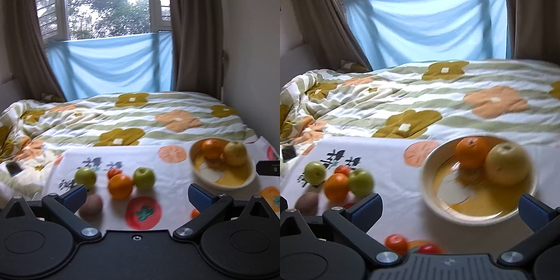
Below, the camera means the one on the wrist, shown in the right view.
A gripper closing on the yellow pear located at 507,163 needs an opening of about 8 cm.
